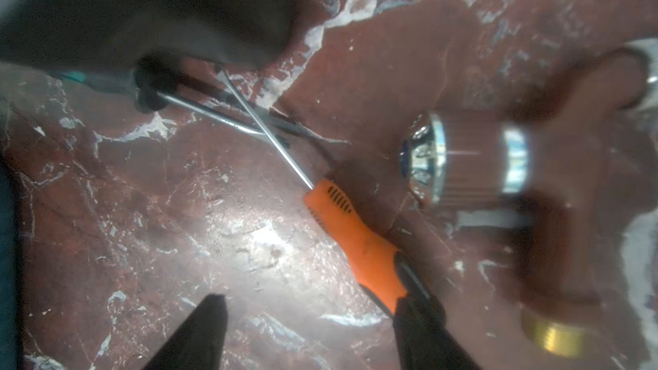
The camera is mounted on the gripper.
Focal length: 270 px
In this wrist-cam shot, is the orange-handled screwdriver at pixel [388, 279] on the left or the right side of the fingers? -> Right
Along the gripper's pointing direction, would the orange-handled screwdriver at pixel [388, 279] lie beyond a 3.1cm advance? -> No
